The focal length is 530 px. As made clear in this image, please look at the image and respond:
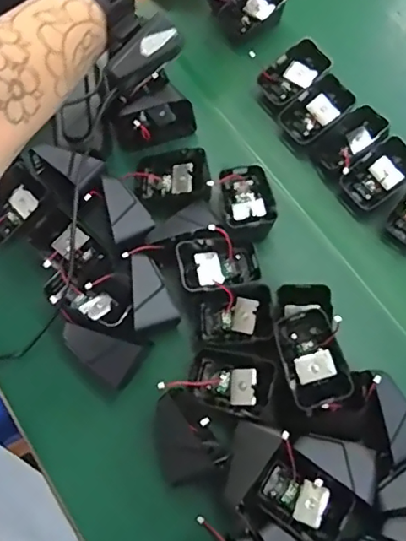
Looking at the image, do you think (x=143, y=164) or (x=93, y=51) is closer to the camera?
(x=93, y=51)

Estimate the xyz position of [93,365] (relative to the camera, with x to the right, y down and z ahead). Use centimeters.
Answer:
(-8.4, 7.2, 42.7)

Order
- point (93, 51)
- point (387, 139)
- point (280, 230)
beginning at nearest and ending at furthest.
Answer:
point (93, 51) → point (387, 139) → point (280, 230)

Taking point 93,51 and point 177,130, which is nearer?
point 93,51

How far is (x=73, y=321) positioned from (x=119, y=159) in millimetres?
170

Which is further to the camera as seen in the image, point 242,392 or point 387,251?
point 387,251

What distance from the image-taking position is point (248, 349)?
0.42 metres

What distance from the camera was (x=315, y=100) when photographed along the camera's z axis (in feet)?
1.66

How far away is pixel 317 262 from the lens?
1.688ft

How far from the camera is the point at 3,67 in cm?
34.2

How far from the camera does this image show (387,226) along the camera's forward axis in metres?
0.48

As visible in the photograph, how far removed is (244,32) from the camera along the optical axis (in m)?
0.54

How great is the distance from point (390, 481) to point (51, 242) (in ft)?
1.07

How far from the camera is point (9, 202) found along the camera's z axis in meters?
0.49

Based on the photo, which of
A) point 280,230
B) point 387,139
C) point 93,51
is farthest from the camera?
point 280,230

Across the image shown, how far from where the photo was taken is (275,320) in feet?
1.37

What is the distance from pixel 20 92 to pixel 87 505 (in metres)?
0.30

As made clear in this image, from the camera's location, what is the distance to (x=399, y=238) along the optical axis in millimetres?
478

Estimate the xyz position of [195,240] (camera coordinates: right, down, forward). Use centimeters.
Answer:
(-0.6, -2.6, 45.2)

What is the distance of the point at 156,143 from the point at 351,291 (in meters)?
0.24

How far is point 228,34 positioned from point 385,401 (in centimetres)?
40.1

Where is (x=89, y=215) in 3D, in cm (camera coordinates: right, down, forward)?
(-10.3, -5.1, 49.4)

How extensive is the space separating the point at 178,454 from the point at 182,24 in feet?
1.46
